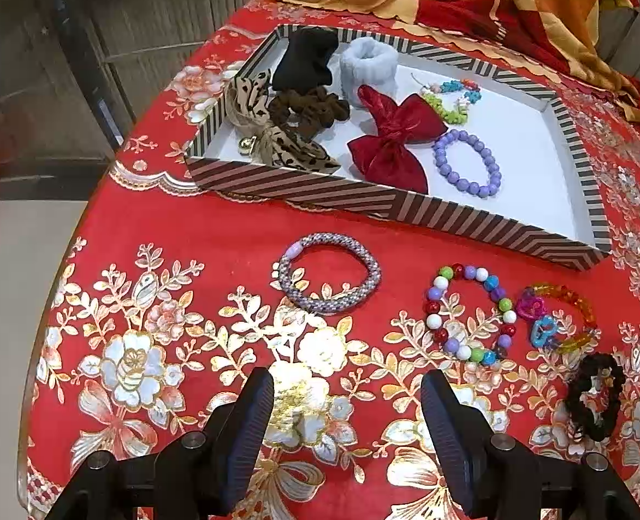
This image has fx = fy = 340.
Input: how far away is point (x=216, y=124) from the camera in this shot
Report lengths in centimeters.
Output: approx. 24.6 centimeters
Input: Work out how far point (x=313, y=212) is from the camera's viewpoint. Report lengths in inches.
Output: approx. 9.3 inches
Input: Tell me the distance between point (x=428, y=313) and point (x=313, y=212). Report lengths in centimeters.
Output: approx. 10.5 centimeters
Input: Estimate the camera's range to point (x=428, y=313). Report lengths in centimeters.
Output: approx. 20.4 centimeters
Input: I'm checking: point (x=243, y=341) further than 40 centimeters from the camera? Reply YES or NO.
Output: NO
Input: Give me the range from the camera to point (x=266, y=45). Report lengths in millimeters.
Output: approx. 297 millimeters
